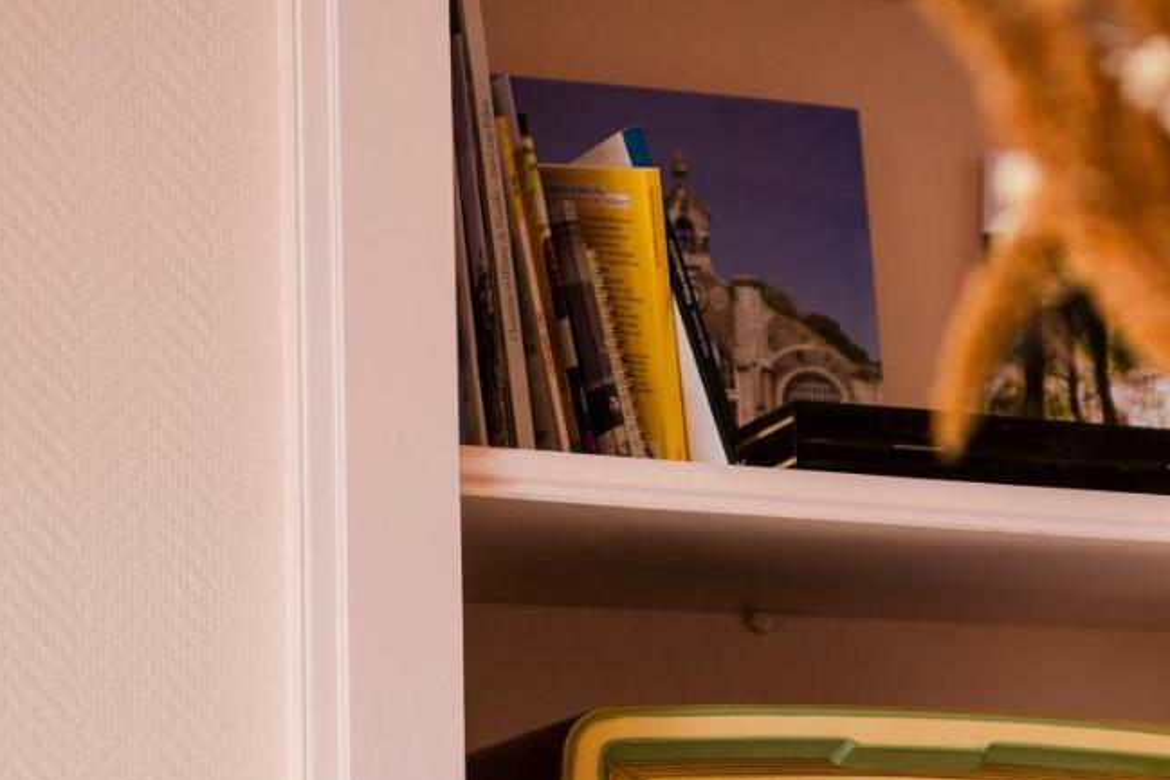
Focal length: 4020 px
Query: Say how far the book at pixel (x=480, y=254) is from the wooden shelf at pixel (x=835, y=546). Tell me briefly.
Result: roughly 0.9 ft
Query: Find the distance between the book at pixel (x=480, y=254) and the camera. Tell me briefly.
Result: Close to 7.6 ft.
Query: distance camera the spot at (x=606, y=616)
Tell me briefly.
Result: The camera is 8.6 ft from the spot at (x=606, y=616).
